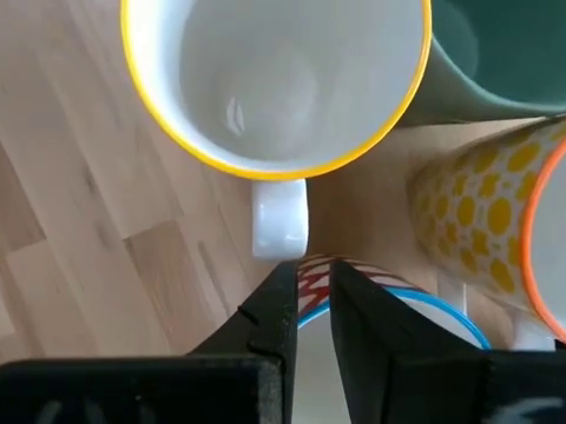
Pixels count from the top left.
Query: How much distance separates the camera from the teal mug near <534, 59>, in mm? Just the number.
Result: 168
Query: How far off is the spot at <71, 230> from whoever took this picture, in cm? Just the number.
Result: 24.9
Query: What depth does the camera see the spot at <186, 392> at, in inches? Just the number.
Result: 1.4
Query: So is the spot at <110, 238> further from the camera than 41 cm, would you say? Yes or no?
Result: No
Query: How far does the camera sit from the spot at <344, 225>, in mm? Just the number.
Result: 219
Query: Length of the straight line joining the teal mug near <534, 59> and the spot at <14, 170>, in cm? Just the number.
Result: 29.5
